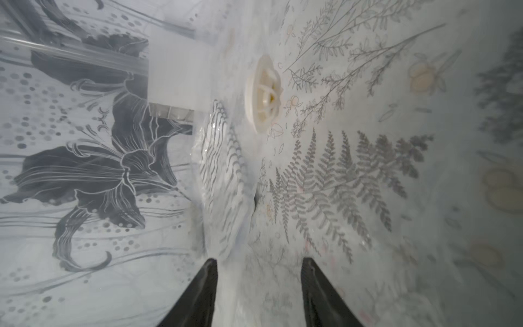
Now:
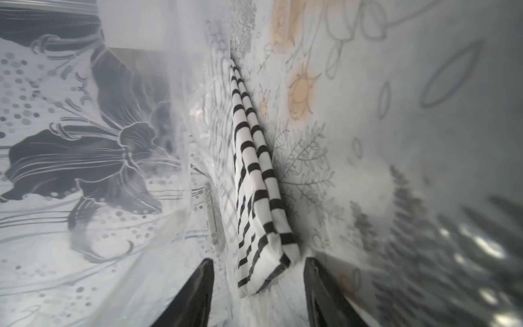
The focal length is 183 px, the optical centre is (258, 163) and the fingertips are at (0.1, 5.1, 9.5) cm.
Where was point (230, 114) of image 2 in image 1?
[227, 150]
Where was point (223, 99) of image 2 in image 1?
[222, 144]
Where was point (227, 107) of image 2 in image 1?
[225, 149]
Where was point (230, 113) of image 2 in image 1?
[227, 150]
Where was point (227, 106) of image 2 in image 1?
[224, 148]
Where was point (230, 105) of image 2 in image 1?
[227, 148]
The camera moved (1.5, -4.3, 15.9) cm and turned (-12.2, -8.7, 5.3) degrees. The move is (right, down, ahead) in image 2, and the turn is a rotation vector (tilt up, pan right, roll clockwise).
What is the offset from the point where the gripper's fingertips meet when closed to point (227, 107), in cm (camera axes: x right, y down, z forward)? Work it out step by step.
Match in image 1: (225, 149)
Lens distortion: small
With the camera's turn undone = (225, 149) rotated by (12.2, 8.7, -5.3) degrees = (249, 111)
Shift in x = 249 − 227 = 22 px
Pixels from centre = 249 − 258 = -9 px
Depth = (focal length × move right − pixels from centre × move ahead) ÷ shift = (183 × 1.5 − (-9) × 15.9) ÷ 22 = (274.5 − (-143.1)) ÷ 22 = 417.6 ÷ 22 = 19.0 cm
Right of the camera ≈ -3.2 cm
Down from the camera ≈ -5.4 cm
From the fingertips = (right, down, depth) − fingertips = (-3.2, -5.4, 19.0) − (0.1, 5.1, 9.5) = (-3.3, -10.5, 9.5) cm
If I closed now, would that point be between the fingertips? no
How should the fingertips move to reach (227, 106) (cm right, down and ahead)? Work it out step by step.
Match in image 1: (224, 148)
Lens distortion: small, but non-square pixels can throw off triangulation
Estimated depth ≈ 19.8 cm
Right of the camera ≈ -3.4 cm
Down from the camera ≈ -5.7 cm
From the fingertips = (right, down, depth) − fingertips = (-3.4, -5.7, 19.8) − (0.1, 5.1, 9.5) = (-3.5, -10.8, 10.3) cm
If I closed now, would that point be between the fingertips? no
